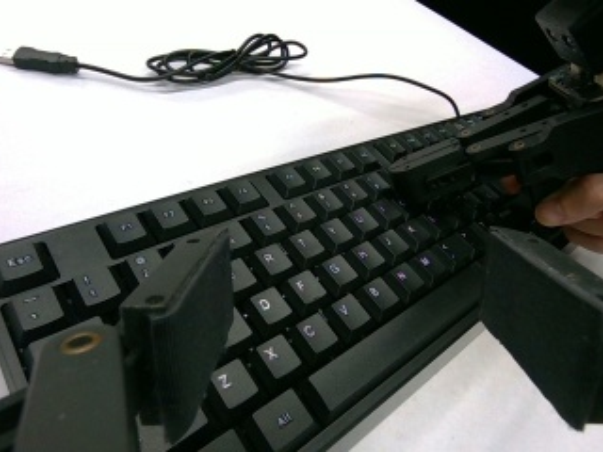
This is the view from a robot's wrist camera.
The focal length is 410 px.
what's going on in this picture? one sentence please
a black wired keyboard lies on a white surface with its cable bunched up behind it, while dark gripper jaws show in front and a hand and another dark device are at the right.

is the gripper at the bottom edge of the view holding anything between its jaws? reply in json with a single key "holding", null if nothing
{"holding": null}

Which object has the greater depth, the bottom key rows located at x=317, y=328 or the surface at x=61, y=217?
the surface at x=61, y=217

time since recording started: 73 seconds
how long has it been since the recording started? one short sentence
it's been 73 seconds since the recording started.

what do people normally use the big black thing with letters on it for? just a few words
typing on a computer

